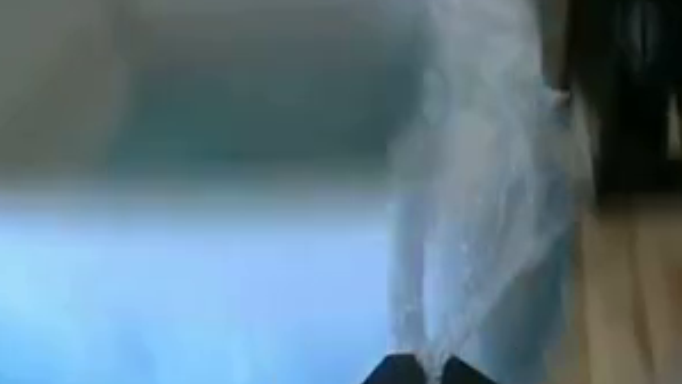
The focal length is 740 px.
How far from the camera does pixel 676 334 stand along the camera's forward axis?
1.746 feet

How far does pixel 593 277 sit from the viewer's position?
1.966 ft

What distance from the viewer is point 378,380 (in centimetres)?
9.1

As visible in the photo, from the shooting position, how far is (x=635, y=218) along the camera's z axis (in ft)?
2.130
